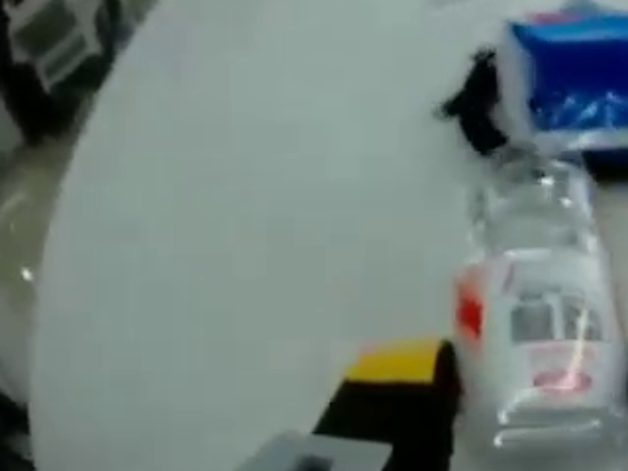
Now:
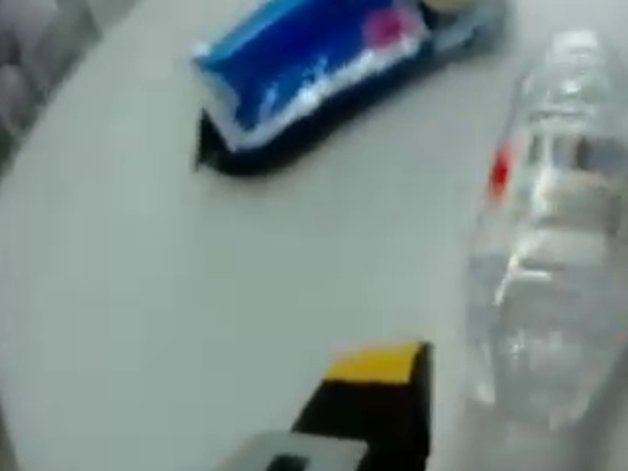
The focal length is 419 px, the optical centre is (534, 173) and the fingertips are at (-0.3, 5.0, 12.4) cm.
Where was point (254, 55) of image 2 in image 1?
[573, 55]
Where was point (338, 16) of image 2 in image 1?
out of view
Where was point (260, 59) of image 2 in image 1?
[577, 62]
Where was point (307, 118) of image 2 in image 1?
[599, 153]
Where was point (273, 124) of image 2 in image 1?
[567, 139]
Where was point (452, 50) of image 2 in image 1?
out of view
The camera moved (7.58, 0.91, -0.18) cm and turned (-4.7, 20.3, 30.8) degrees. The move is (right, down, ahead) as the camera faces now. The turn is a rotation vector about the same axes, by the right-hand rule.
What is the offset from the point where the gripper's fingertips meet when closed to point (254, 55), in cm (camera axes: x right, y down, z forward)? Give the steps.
In image 1: (573, 55)
Lens distortion: too large to triangulate
Depth: about 19.4 cm
Right of the camera: about -16.1 cm
Down from the camera: about -6.7 cm
Offset = (right, down, depth) - fingertips = (-16.1, -6.7, 19.4) - (-0.3, 5.0, 12.4) = (-15.8, -11.7, 7.0) cm
Between the fingers? no
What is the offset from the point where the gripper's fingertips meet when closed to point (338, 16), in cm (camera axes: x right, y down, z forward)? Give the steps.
In image 1: out of view, so can't triangulate
Depth: about 21.6 cm
Right of the camera: about -11.6 cm
Down from the camera: about -9.3 cm
Offset = (right, down, depth) - fingertips = (-11.6, -9.3, 21.6) - (-0.3, 5.0, 12.4) = (-11.3, -14.3, 9.2) cm
Between the fingers? no
